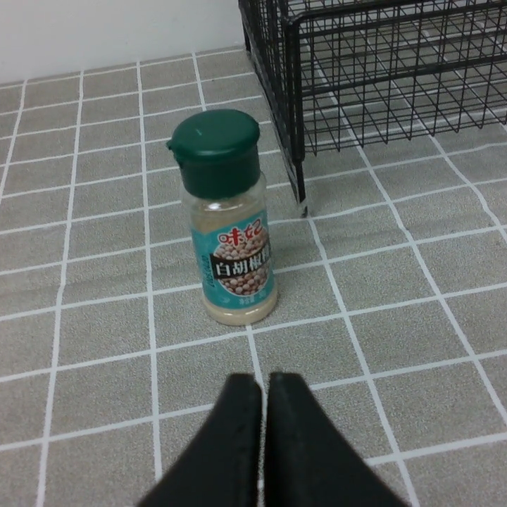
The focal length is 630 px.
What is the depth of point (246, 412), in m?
0.098
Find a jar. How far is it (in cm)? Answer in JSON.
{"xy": [230, 225], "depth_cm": 27.2}
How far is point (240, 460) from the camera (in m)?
0.084
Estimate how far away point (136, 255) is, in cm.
36.3
